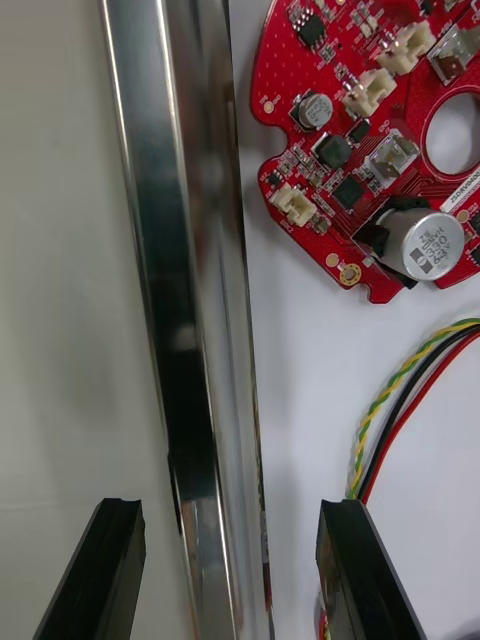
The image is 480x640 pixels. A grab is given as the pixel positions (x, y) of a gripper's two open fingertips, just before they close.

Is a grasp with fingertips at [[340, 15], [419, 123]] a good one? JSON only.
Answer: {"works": true}

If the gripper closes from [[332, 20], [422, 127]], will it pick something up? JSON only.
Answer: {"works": true}

